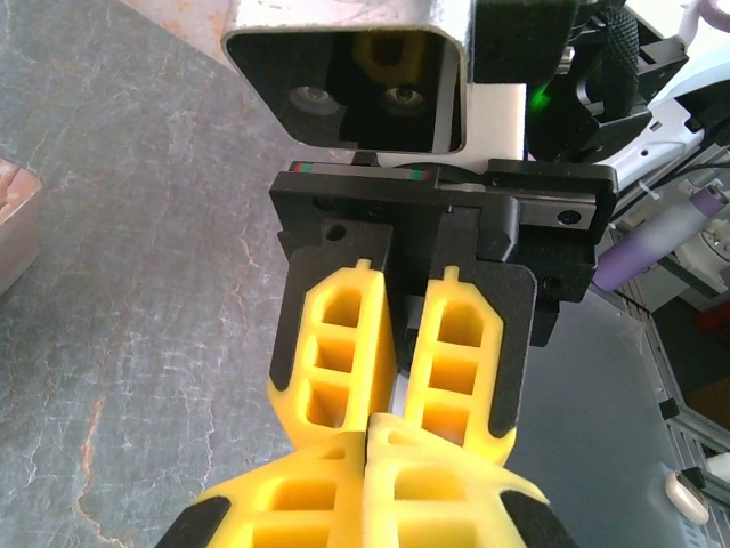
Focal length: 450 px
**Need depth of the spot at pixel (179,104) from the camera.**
about 0.580 metres

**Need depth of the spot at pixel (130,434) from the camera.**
about 0.331 metres

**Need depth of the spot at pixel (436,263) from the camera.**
about 0.113 metres

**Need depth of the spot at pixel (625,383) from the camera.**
about 0.735 metres

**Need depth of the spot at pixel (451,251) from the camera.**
about 0.113 metres

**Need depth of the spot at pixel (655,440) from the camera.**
about 0.679 metres

